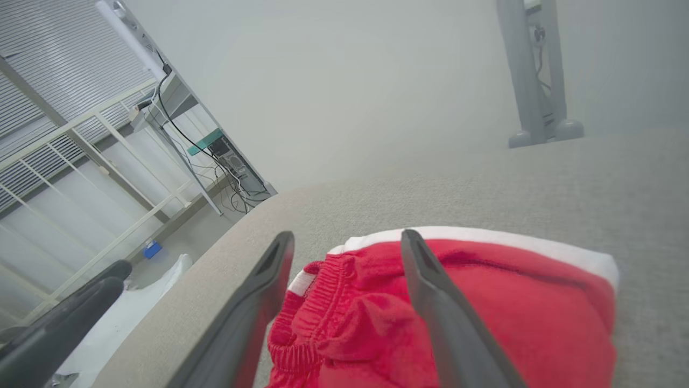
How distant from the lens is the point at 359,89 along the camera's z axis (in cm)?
62.6

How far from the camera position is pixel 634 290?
4.86 inches

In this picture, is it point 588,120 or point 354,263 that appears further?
point 588,120

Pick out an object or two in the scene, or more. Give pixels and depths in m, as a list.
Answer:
- computer tower (237, 167): 1.453 m

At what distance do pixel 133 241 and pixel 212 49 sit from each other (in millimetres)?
1854

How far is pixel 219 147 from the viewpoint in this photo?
138.7 centimetres

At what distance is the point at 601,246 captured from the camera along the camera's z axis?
14.9cm

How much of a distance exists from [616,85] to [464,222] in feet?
1.353

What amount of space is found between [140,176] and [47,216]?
24.29 inches

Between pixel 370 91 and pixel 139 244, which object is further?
pixel 139 244

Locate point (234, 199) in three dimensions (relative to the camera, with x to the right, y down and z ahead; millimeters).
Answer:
(-733, -87, 1755)

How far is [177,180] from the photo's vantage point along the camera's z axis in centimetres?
213.9

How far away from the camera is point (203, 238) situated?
180.1cm

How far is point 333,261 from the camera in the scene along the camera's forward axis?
0.561 feet

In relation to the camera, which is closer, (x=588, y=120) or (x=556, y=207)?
(x=556, y=207)

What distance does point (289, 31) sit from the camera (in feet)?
2.029

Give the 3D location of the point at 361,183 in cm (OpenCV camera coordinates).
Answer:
(2.4, -4.4, 39.5)

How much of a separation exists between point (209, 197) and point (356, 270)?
6.242 feet
